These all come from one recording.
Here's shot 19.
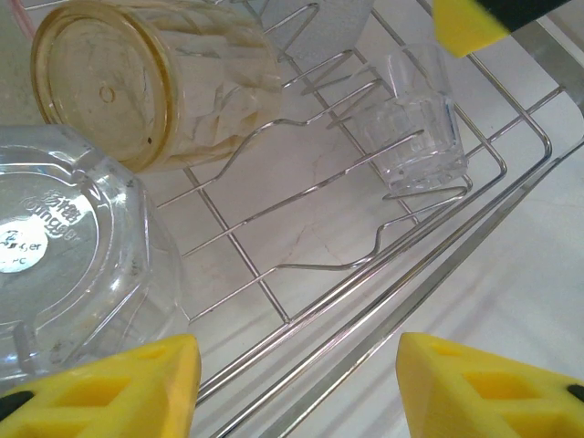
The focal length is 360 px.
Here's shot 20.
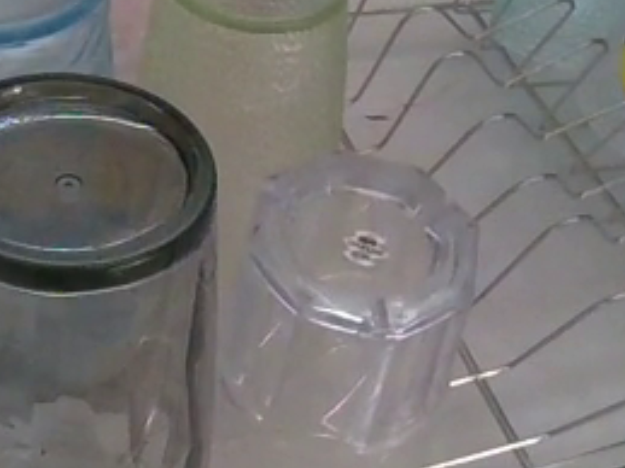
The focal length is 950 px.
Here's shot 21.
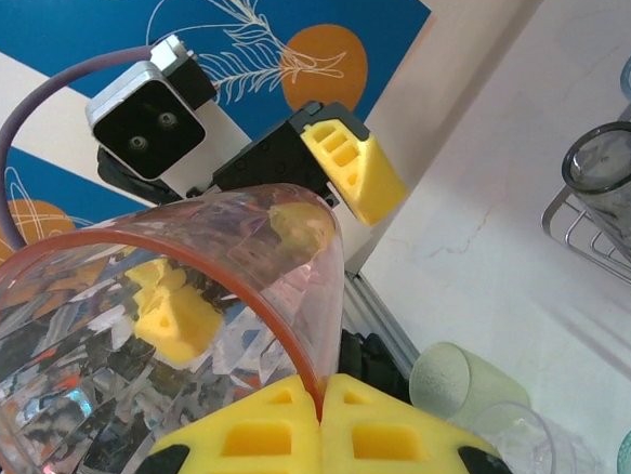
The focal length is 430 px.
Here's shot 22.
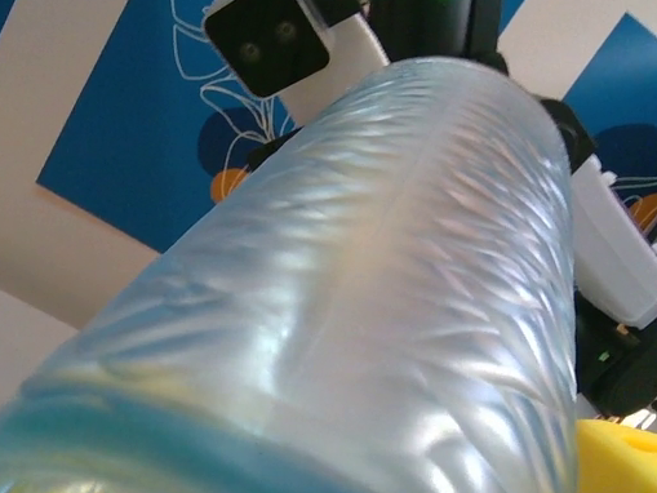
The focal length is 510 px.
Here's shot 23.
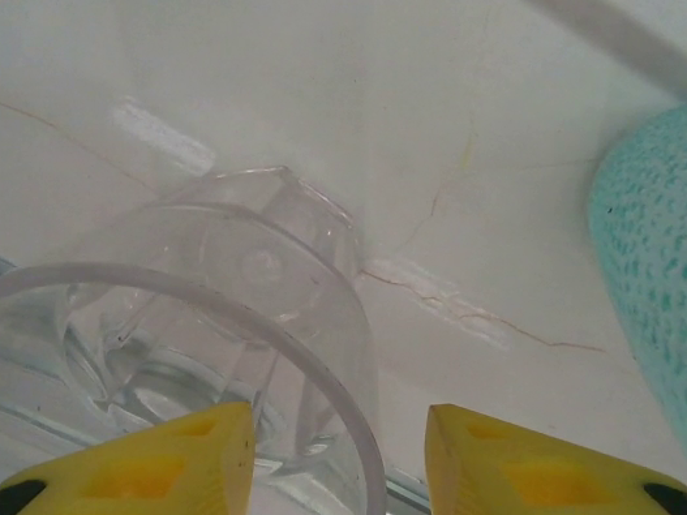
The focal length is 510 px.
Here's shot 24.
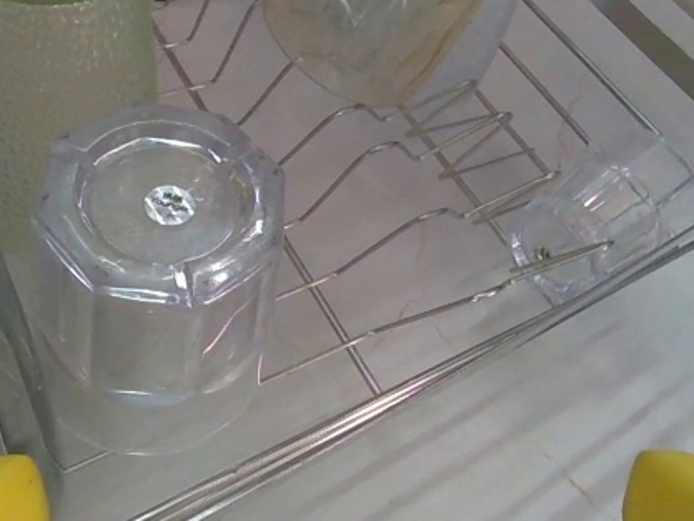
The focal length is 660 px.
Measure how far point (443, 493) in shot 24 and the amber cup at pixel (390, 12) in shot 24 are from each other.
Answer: Close to 7.4 inches.
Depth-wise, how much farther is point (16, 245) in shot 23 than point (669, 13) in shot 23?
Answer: Point (16, 245) in shot 23 is 1.9 inches farther back.
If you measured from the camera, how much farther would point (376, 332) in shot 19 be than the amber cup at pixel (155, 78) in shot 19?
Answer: Just about 3.9 inches.
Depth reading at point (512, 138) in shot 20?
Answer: I'd estimate 19.2 inches.
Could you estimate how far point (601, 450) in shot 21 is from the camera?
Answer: Estimated at 14.7 inches.
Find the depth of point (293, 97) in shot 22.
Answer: I'd estimate 9.0 inches.
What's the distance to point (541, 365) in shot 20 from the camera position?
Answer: That's 15.4 inches.
